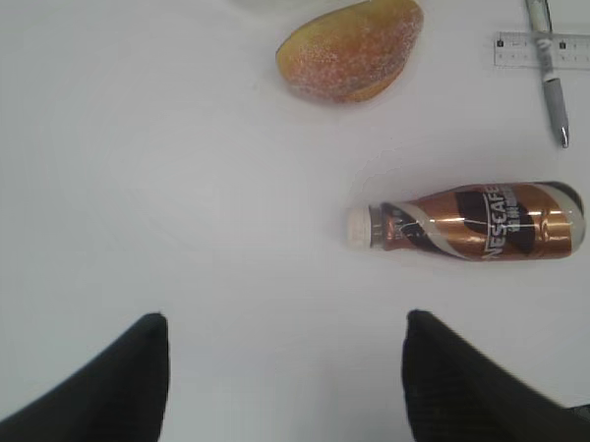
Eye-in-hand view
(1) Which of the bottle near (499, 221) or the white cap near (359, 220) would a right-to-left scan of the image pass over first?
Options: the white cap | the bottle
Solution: the bottle
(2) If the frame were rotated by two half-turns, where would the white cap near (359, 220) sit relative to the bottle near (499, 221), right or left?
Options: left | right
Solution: left
